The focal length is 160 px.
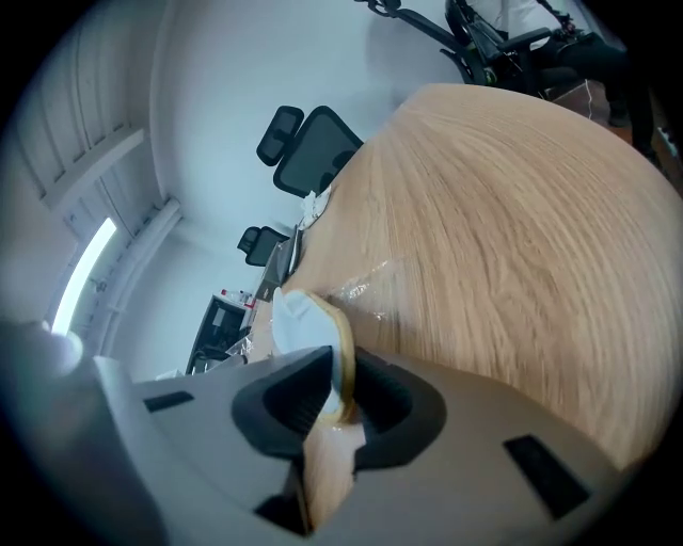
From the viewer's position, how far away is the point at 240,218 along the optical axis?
1852 mm

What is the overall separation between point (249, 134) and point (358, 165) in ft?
4.416

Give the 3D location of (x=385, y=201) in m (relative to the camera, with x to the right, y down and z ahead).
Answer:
(0.057, -0.093, 0.199)

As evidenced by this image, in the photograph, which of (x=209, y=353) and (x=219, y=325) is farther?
(x=219, y=325)

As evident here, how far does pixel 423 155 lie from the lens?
0.165 meters

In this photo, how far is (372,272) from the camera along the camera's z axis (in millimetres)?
164

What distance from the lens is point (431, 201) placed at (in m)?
0.130

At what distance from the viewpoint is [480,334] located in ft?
0.213

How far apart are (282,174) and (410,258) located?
40.00 inches

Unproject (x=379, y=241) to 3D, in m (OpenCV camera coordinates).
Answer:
(0.041, -0.034, 0.176)

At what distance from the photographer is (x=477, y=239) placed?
84mm

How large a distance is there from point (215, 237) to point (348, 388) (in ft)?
9.931

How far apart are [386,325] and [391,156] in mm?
280

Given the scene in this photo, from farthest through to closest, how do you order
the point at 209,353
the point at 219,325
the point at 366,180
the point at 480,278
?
the point at 219,325 → the point at 209,353 → the point at 366,180 → the point at 480,278

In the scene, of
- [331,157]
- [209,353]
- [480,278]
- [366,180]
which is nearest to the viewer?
[480,278]

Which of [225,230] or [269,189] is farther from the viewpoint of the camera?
[225,230]

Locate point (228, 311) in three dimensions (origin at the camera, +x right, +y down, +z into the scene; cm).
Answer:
(-196.8, 70.0, 242.7)

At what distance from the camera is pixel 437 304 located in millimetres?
94

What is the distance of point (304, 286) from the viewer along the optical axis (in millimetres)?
332

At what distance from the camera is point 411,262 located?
0.126 m

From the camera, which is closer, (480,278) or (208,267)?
(480,278)

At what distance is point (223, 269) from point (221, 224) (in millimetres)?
846

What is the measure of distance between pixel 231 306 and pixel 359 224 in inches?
118.30
